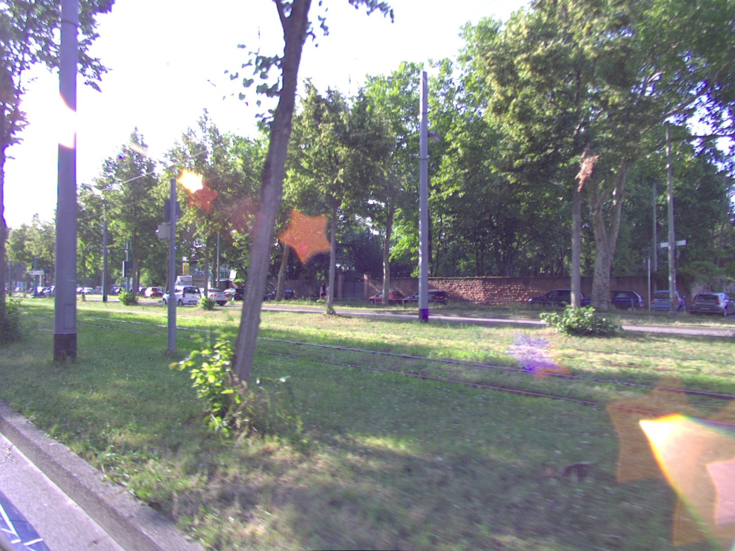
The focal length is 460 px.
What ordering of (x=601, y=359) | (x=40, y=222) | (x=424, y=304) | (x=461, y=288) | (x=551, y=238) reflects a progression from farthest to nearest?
(x=40, y=222), (x=461, y=288), (x=551, y=238), (x=424, y=304), (x=601, y=359)

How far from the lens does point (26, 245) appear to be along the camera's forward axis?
50.7m

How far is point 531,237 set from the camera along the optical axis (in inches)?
1410

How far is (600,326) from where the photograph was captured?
12369mm

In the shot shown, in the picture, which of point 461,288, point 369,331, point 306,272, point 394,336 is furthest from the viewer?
point 306,272

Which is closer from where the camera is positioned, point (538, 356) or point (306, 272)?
point (538, 356)

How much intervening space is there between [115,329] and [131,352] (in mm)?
6342

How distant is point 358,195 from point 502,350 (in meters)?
9.94

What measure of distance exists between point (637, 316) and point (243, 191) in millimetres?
21268

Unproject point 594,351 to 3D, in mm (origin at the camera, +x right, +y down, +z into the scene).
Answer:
(4743, 1558, 9681)

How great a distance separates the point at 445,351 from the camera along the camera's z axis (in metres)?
9.58

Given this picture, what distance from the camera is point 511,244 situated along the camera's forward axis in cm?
3870

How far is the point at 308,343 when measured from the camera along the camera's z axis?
36.8 feet

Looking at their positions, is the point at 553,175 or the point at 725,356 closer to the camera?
the point at 725,356

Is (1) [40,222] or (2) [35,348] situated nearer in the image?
(2) [35,348]

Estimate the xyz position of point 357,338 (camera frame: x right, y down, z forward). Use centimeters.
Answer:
(-28, 167, 1255)

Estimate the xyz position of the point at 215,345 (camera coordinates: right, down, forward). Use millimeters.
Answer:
(-3756, 1690, 11267)

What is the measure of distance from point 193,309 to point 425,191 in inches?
713

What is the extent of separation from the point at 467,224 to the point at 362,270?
22241mm

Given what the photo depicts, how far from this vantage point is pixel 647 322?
1881cm

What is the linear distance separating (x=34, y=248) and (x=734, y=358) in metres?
53.1

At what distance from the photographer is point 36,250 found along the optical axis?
1732 inches

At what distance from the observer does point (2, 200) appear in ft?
34.9
